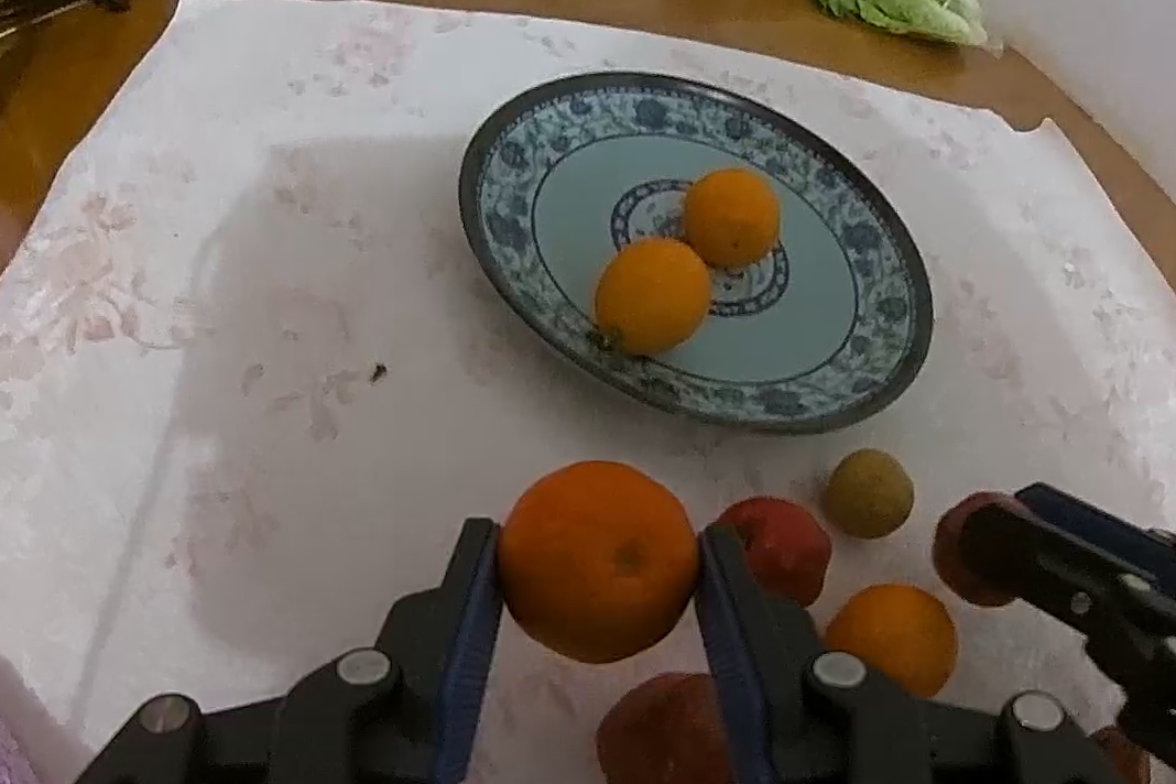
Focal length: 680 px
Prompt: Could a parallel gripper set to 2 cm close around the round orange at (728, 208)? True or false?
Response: false

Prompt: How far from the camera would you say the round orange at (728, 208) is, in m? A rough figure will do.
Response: 0.21 m

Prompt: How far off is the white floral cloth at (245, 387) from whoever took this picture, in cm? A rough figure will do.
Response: 17 cm

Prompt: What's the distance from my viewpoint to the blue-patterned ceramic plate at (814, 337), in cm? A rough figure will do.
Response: 22 cm

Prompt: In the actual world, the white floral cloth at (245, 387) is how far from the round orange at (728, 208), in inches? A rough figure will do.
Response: 6 in

